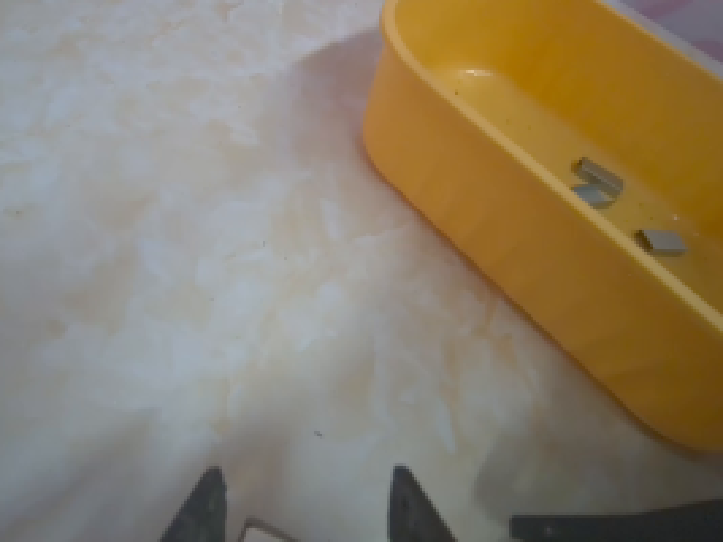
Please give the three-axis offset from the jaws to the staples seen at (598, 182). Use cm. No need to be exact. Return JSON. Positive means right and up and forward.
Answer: {"right_cm": 18, "up_cm": 1, "forward_cm": 17}
